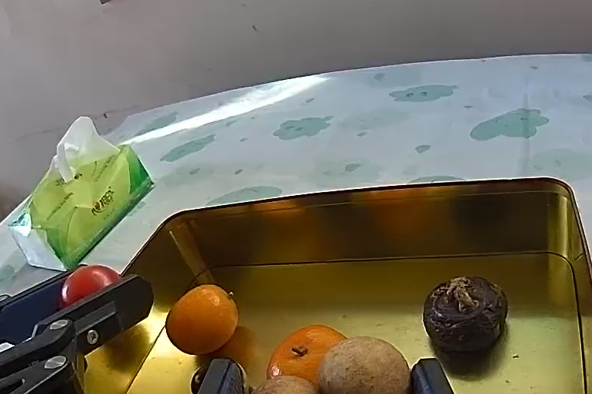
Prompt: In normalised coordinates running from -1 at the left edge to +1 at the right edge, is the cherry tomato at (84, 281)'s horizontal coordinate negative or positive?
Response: negative

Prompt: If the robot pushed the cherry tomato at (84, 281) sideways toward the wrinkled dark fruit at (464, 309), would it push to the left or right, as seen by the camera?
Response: right

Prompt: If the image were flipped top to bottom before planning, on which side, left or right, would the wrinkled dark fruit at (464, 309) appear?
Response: right

